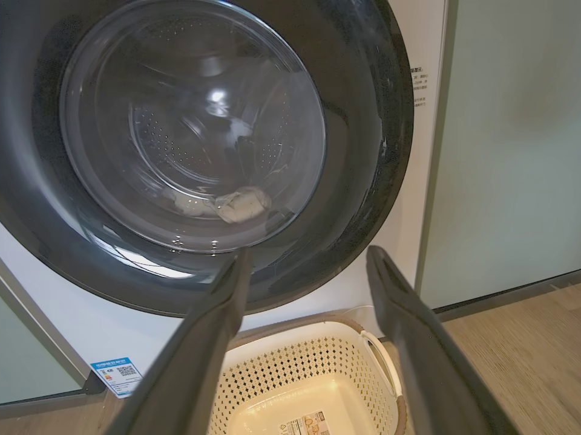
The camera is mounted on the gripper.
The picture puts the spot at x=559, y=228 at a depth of fifty-two centimetres.
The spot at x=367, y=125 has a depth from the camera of thirty-three centimetres.
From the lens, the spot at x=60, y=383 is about fifty-five centimetres away.
